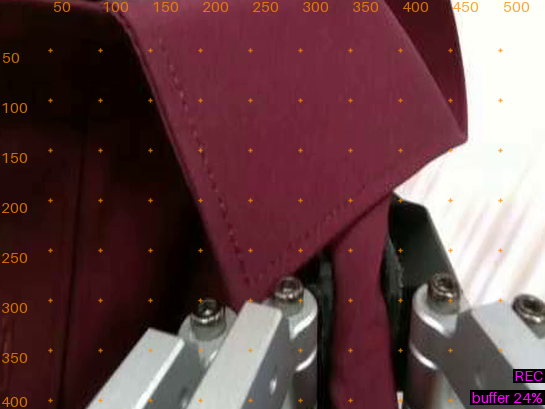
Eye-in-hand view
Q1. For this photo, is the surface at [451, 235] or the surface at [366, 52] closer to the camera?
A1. surface at [366, 52]

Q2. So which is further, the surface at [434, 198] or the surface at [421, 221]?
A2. surface at [434, 198]

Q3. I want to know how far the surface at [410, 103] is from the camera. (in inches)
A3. 4.6

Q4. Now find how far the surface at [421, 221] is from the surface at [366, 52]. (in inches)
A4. 1.6

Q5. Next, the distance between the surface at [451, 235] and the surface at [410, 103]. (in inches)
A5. 13.6

